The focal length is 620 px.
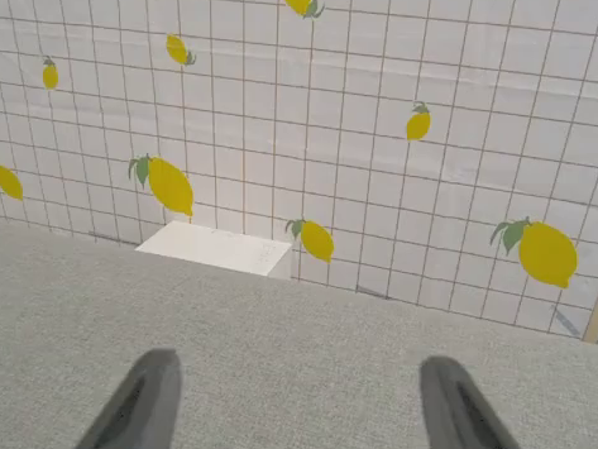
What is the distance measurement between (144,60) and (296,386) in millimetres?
760

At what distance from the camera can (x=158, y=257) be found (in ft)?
1.602

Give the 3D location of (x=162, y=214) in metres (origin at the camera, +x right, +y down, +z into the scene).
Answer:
(-0.234, -0.016, 1.082)

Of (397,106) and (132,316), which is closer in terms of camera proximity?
(132,316)

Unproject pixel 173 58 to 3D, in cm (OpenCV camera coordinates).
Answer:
(-18.5, -24.3, 96.3)

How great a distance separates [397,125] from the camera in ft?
2.929

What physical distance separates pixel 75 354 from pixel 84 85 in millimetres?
769

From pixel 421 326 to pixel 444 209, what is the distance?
1.704ft

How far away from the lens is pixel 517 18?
0.798 meters

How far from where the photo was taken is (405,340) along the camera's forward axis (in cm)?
39.5

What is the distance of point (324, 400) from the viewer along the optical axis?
32.9 centimetres

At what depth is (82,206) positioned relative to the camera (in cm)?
113.5

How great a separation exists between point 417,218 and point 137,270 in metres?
0.552

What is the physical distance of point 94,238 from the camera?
44.84 inches

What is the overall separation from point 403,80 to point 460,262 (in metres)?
0.273

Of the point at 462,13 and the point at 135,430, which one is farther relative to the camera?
the point at 462,13

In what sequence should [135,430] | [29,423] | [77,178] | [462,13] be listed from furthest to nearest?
[77,178] > [462,13] > [29,423] > [135,430]

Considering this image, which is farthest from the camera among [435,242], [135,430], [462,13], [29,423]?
[435,242]

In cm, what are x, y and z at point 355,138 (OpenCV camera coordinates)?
(8.2, -11.9, 92.0)

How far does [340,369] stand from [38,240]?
295 millimetres

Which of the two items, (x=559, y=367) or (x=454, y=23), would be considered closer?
(x=559, y=367)

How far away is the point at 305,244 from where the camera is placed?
1.013 m

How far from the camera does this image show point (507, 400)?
33.9cm
